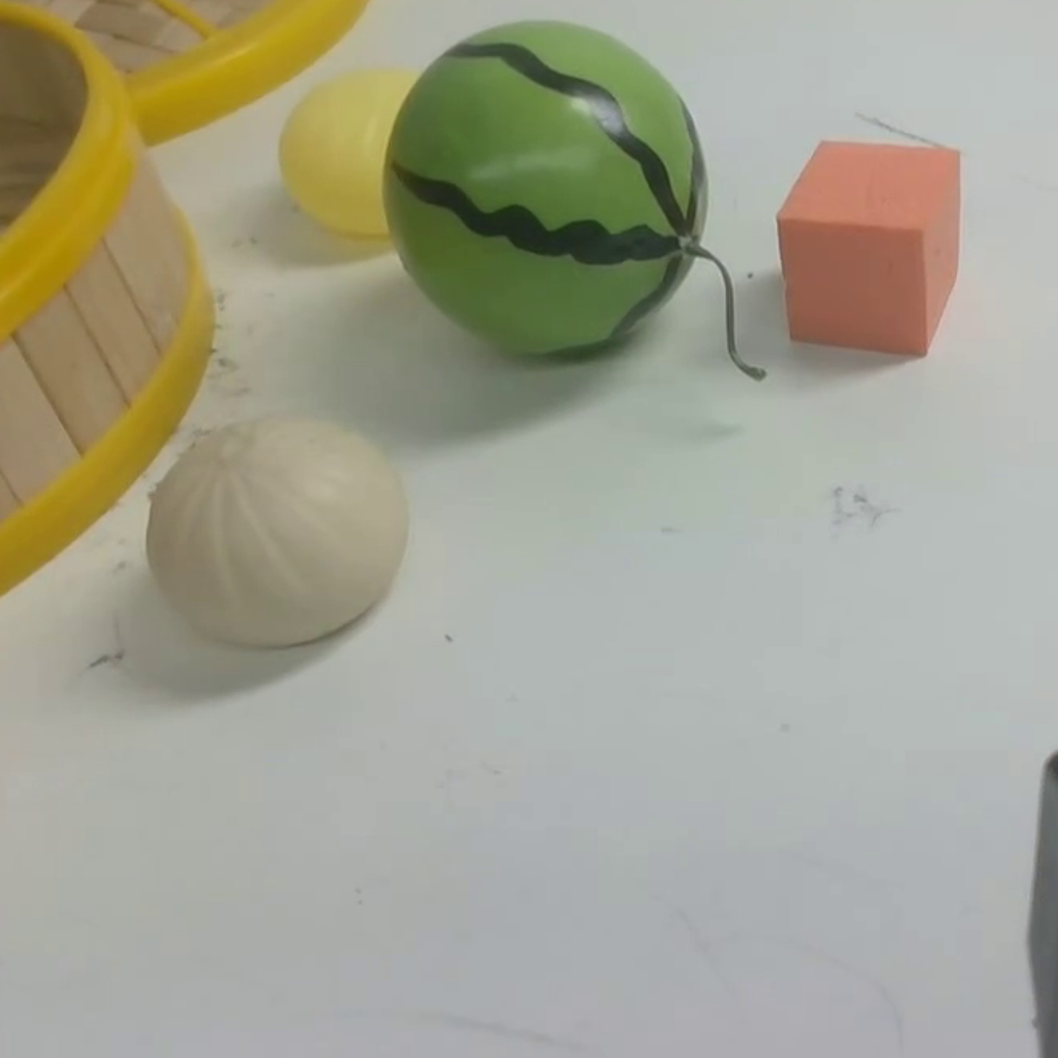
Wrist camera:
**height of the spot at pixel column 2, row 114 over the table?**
Its height is 3.3cm.

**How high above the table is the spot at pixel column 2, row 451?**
Its height is 3.1cm.

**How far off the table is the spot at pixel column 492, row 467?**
It's 0.0cm up.

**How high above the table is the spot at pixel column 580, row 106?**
It's 6.9cm up.

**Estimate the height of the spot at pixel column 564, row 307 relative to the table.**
It's 2.8cm up.

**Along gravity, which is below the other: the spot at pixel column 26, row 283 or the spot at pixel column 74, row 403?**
It's the spot at pixel column 74, row 403.

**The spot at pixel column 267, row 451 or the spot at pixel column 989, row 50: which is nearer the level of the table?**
It's the spot at pixel column 989, row 50.

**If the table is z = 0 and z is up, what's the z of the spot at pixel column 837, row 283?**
It's 1.9cm up.

